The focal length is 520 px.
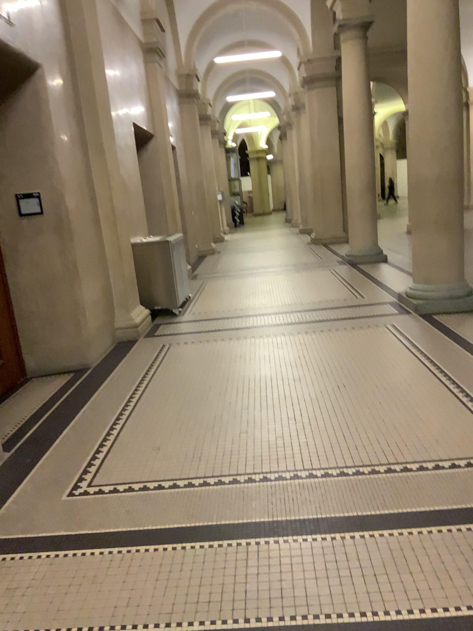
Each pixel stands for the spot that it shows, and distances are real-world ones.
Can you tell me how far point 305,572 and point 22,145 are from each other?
13.5ft

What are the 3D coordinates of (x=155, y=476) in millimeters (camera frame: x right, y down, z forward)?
(-427, 888, 2777)

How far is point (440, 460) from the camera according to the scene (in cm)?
262

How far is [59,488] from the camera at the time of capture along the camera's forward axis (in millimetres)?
2754

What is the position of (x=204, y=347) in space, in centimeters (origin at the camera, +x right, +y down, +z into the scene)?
(-29, 37, 496)

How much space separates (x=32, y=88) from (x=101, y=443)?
3.14 meters

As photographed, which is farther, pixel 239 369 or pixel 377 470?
pixel 239 369

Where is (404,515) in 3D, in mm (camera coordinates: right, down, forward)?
(724, 886, 2242)

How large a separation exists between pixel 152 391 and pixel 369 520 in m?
2.15

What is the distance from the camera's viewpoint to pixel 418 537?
2098mm

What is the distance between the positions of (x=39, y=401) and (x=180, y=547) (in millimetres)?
2299

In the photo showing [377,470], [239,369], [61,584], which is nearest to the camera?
[61,584]

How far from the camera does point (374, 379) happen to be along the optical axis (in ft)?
12.4

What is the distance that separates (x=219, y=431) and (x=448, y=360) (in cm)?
192

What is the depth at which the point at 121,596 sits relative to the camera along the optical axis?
1973mm

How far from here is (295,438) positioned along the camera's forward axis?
3008 mm

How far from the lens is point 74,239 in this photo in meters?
4.94

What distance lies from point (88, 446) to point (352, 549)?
69.9 inches

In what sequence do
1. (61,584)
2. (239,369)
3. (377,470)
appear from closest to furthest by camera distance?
1. (61,584)
2. (377,470)
3. (239,369)

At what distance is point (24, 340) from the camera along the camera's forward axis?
4863 millimetres

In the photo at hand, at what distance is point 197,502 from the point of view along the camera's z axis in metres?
2.50
